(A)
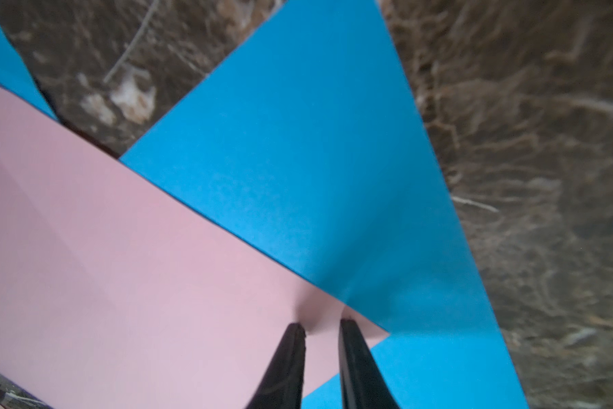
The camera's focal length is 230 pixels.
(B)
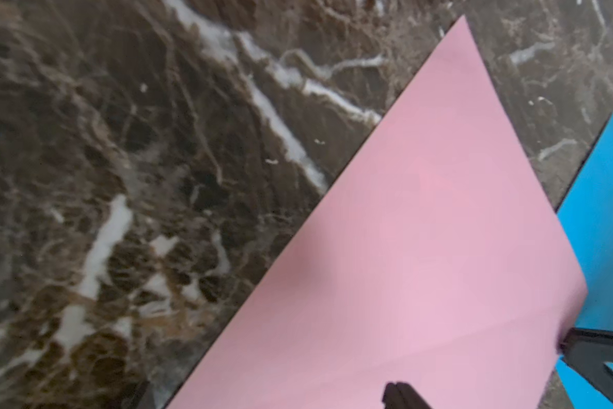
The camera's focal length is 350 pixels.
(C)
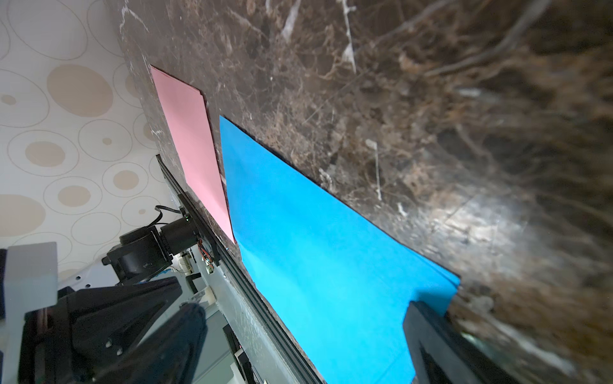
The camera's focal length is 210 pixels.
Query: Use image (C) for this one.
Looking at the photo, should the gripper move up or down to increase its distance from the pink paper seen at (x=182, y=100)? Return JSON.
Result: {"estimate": "down"}
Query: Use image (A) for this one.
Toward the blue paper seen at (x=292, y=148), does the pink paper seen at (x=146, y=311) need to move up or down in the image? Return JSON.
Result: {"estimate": "up"}
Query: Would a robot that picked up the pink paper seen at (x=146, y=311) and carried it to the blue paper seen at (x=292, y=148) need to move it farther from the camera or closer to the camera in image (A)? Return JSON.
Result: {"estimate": "closer"}
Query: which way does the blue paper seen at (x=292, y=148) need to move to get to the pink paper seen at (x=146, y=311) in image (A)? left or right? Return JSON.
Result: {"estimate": "left"}
